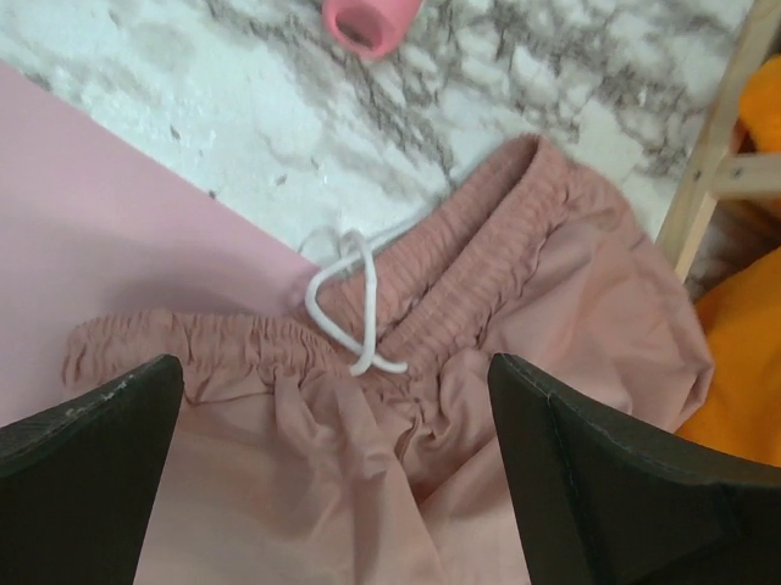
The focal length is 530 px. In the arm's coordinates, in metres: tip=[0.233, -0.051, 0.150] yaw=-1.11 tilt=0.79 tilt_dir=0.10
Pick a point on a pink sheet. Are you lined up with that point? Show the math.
Pink sheet: pixel (22, 230)
Going straight down, the gripper lands at: (259, 298)
Error right in the image ≈ -0.106 m
Error up in the image ≈ 0.036 m
Image right, in the arm's axes = (cos(yaw), sin(yaw)) = (cos(-1.11), sin(-1.11)) = (0.445, -0.896)
Image up, in the arm's axes = (-sin(yaw), cos(yaw)) = (0.896, 0.445)
Move = error right · image right + error up · image up = -0.106 · (0.445, -0.896) + 0.036 · (0.896, 0.445) = (-0.015, 0.111) m
Goal = tip + move = (0.233, -0.051) + (-0.015, 0.111) = (0.218, 0.060) m
Length of the move = √((-0.015)² + 0.111²) = 0.112 m
Lined up (within 0.02 m)? 0.112 ≥ 0.02, so no
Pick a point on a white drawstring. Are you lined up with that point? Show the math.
White drawstring: pixel (360, 252)
Going straight down, the gripper lands at: (259, 298)
Error right in the image ≈ 0.053 m
Error up in the image ≈ 0.023 m
Image right, in the arm's axes = (cos(yaw), sin(yaw)) = (cos(-1.11), sin(-1.11)) = (0.445, -0.896)
Image up, in the arm's axes = (-sin(yaw), cos(yaw)) = (0.896, 0.445)
Move = error right · image right + error up · image up = 0.053 · (0.445, -0.896) + 0.023 · (0.896, 0.445) = (0.044, -0.037) m
Goal = tip + move = (0.233, -0.051) + (0.044, -0.037) = (0.277, -0.088) m
Length of the move = √(0.044² + (-0.037)²) = 0.057 m
Lined up (within 0.02 m)? 0.057 ≥ 0.02, so no
